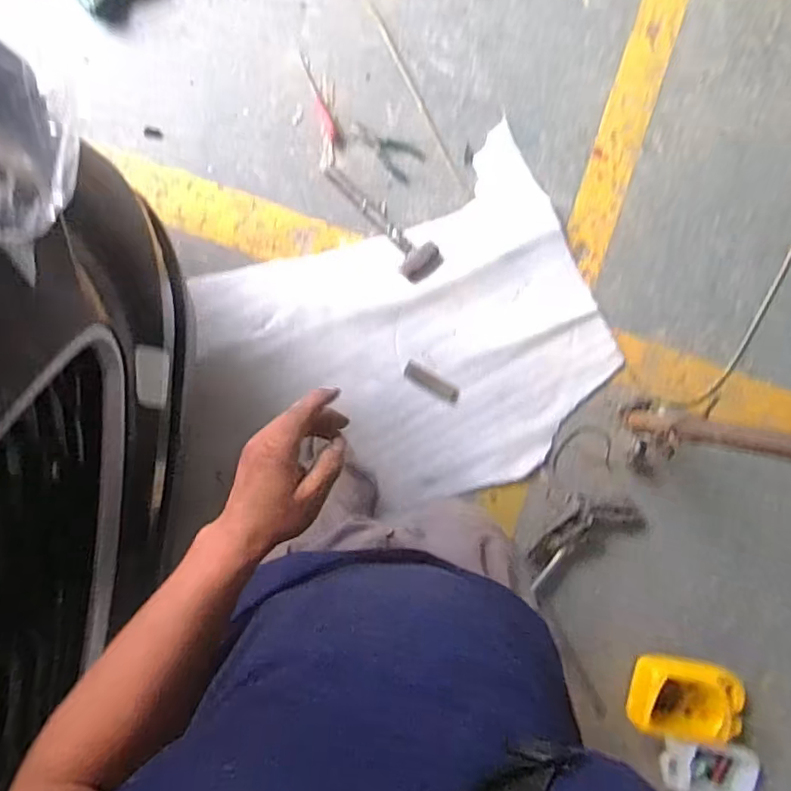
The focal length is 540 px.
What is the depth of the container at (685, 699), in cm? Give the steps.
Edges: (625, 700), (746, 700)
Actual size parallel to the image plane ≈ 32.0 cm
Apparent size = 746 - 625 = 121 px
Distance = focal length × actual size / apparent size = 540 × 32.0 / 121 = 142.8 cm
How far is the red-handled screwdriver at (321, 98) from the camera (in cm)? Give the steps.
Edges: (303, 53), (332, 142)
Actual size parallel to the image plane ≈ 23.4 cm
Apparent size = √((332 - 303)² + (142 - 53)²) = 94 px
Distance = focal length × actual size / apparent size = 540 × 23.4 / 94 = 134.4 cm
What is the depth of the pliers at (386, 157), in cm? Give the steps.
Edges: (347, 138), (409, 180)
Actual size parallel to the image plane ≈ 18.9 cm
Apparent size = √((409 - 347)² + (180 - 138)²) = 75 px
Distance = focal length × actual size / apparent size = 540 × 18.9 / 75 = 136.1 cm
